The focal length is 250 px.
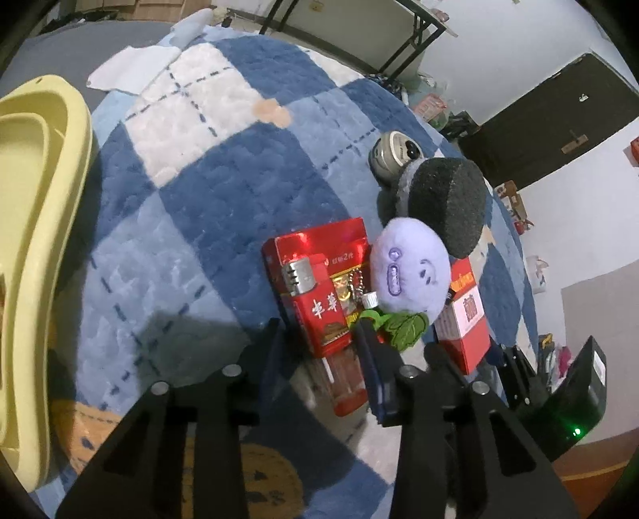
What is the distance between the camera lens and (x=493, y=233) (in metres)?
0.301

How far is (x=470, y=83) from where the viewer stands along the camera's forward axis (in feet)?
4.245

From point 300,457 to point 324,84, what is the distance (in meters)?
0.305

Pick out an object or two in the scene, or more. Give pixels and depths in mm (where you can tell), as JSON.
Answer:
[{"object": "tin can", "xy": [395, 152], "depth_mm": 172}, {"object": "purple plush", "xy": [407, 272], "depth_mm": 122}, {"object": "red lighter", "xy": [317, 315], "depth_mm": 116}, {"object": "shiny red cigarette pack", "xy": [320, 248], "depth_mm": 125}, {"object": "yellow tray", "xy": [40, 200]}]

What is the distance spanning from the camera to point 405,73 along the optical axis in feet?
4.590

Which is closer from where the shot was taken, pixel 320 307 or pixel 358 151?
pixel 320 307

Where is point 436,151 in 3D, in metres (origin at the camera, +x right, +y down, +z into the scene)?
(0.152, -0.139, 0.263)

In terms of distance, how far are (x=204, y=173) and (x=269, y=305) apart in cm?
8.6

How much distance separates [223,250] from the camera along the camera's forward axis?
12.4 cm

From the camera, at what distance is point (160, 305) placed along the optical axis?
10.2cm

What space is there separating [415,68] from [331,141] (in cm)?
195.9

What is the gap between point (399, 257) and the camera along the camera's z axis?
124 mm

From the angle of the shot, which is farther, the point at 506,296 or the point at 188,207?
the point at 506,296

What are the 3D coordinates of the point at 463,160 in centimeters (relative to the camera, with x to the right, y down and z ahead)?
(9.5, -6.5, 12.9)

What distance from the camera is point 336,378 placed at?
11.6cm

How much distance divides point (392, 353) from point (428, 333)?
0.110 m

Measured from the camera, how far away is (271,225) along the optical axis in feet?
0.460
